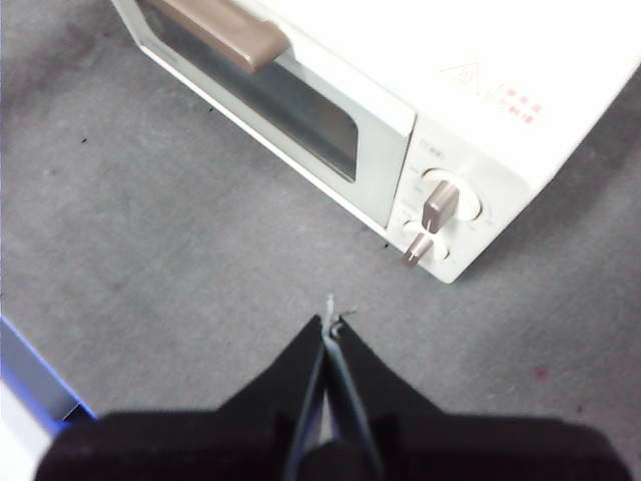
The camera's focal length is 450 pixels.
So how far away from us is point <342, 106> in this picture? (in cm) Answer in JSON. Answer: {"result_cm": 25.4}
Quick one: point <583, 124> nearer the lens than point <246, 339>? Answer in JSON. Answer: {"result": true}
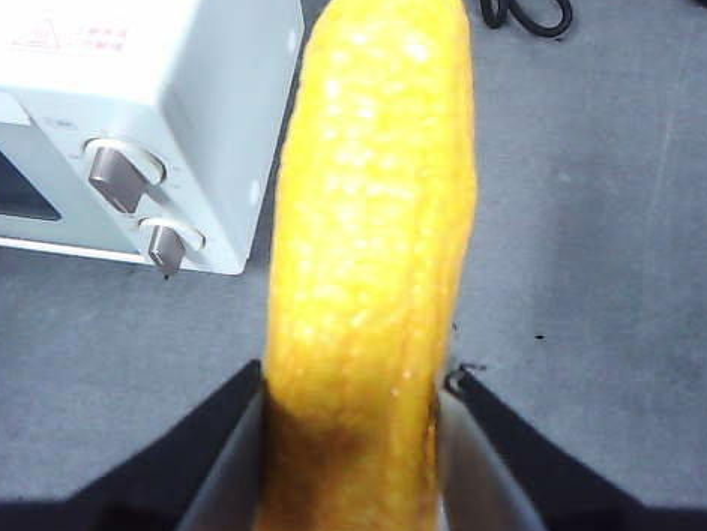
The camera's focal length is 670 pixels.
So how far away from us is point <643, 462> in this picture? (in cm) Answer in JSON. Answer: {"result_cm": 39.5}
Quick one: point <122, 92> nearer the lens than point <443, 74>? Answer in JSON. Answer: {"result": false}
